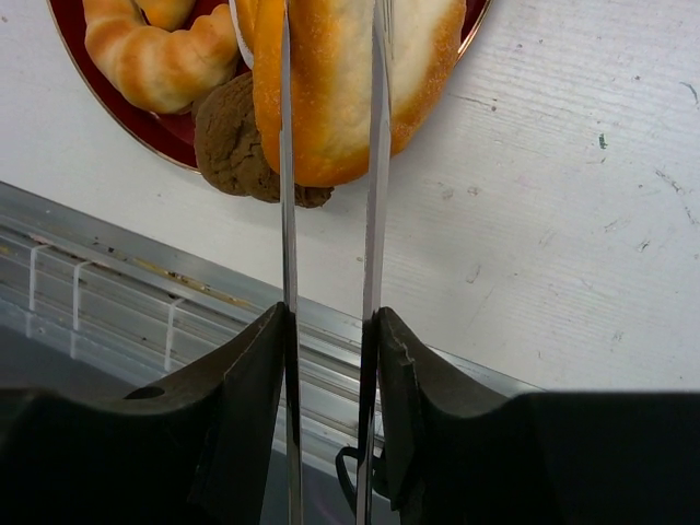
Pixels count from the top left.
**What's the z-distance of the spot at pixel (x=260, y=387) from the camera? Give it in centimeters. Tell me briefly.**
That's 10.3 cm.

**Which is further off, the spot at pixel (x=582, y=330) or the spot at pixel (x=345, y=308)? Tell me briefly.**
the spot at pixel (x=345, y=308)

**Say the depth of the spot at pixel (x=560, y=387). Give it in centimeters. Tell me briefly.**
Approximately 27.6 cm.

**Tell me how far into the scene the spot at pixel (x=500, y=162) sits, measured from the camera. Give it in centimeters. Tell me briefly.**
The spot at pixel (x=500, y=162) sits about 25.4 cm away.

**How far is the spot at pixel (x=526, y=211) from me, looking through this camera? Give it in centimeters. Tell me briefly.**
The camera is 25.7 cm from the spot at pixel (x=526, y=211).

